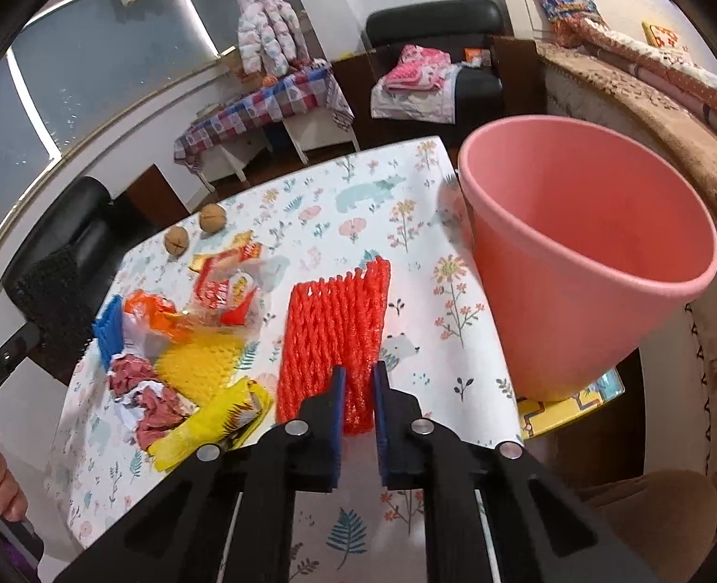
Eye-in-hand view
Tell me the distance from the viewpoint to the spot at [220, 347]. 180 mm
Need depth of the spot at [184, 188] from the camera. 1727 mm
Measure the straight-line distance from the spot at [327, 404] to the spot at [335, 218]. 185 mm
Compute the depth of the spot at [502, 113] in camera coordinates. 938 mm
